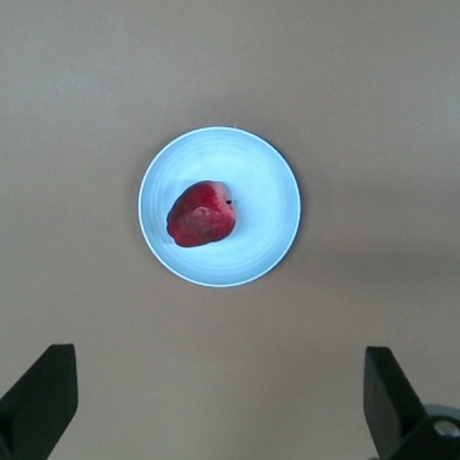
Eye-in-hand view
The dark red apple is positioned to the gripper's left.
The fingertips would draw level with the dark red apple after a forward move of 16 in.
